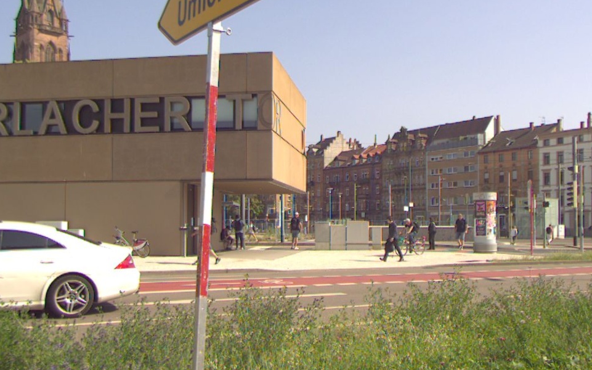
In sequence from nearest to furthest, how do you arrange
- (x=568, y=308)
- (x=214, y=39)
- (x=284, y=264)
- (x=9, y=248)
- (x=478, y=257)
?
1. (x=214, y=39)
2. (x=568, y=308)
3. (x=9, y=248)
4. (x=284, y=264)
5. (x=478, y=257)

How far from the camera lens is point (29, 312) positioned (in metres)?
9.16

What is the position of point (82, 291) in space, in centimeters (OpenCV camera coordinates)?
(-325, 156, 920)

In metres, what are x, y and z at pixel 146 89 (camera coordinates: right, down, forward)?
(-5.84, -3.58, 23.87)

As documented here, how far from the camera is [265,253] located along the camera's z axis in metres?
23.3

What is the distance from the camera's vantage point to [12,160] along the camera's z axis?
24573 mm

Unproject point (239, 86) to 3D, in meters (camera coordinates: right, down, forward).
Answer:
(-2.15, -3.63, 23.33)

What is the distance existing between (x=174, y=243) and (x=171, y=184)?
2205 mm

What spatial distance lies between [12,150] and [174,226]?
24.6 feet

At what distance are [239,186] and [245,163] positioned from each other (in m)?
7.00

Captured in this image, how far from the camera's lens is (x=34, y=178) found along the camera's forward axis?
24369 millimetres

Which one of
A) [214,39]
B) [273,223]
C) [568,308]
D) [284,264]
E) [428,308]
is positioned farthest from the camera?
[273,223]

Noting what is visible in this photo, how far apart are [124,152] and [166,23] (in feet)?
70.9

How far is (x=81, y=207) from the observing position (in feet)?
78.7

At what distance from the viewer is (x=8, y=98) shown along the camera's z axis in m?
24.8

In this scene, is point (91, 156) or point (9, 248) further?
point (91, 156)

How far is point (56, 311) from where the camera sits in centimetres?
908

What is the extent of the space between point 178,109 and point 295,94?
24.9ft

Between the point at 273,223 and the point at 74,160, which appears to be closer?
the point at 74,160

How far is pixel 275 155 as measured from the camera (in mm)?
24267

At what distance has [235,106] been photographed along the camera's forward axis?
76.3 feet

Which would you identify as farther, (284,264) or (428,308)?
(284,264)

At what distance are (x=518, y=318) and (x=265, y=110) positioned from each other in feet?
56.1
